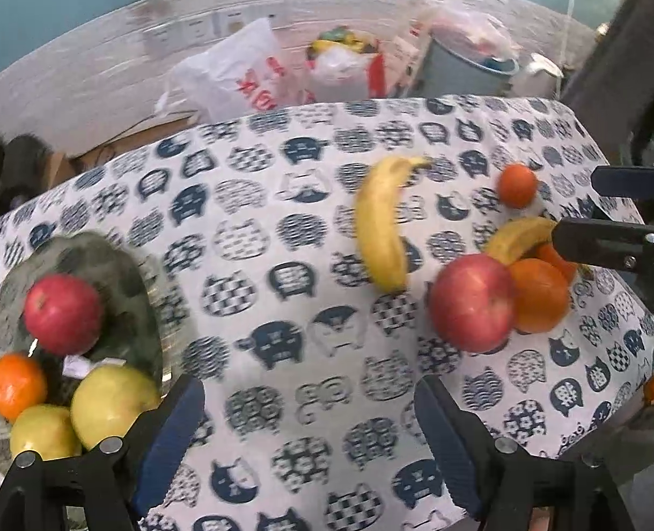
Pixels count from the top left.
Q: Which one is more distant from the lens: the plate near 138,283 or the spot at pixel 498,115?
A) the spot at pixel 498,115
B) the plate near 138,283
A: A
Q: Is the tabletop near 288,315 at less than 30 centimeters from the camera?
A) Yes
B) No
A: A
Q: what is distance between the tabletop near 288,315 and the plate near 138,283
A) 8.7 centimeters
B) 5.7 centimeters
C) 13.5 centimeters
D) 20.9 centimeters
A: C
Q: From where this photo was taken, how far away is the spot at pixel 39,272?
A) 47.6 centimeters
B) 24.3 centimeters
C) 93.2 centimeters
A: B
